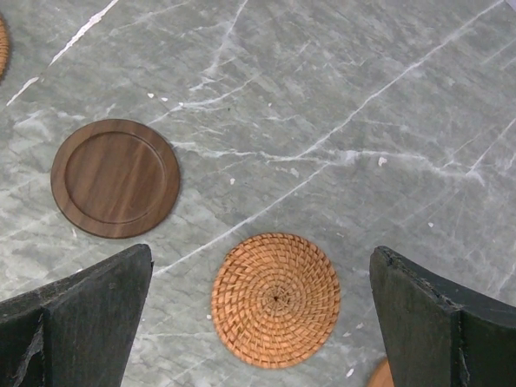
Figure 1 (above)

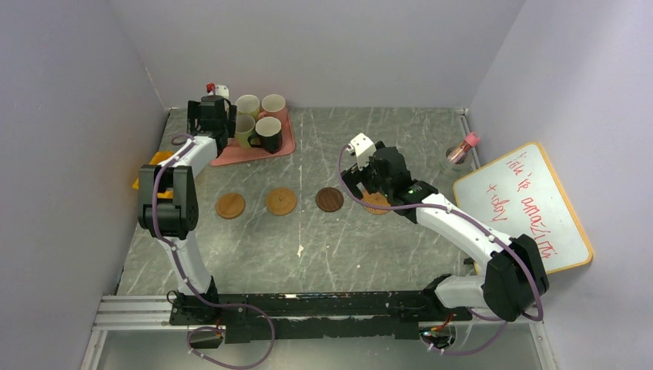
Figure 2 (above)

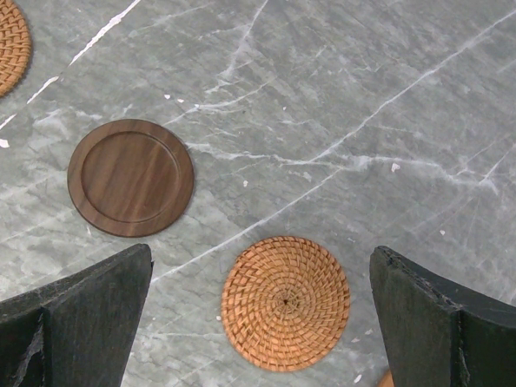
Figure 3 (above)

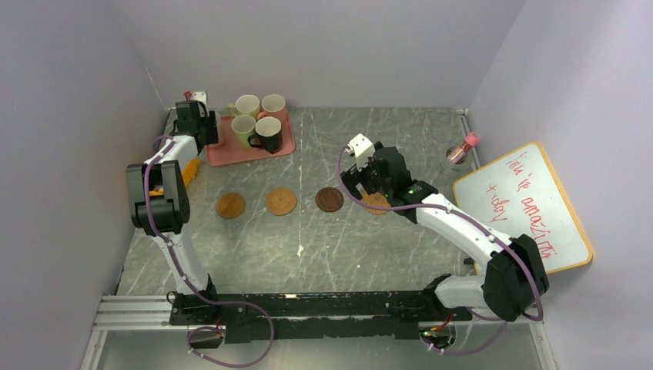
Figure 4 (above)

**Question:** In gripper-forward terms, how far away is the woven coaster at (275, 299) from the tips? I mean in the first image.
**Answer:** 5.6 centimeters.

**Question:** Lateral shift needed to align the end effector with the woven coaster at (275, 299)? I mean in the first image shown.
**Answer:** Right 0.7 centimeters.

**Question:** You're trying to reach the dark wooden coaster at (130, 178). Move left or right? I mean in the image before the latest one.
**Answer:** Left.

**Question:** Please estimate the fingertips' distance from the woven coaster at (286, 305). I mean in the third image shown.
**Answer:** 16.4 centimeters.

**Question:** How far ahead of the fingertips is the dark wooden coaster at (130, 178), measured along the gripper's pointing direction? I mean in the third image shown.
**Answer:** 11.5 centimeters.

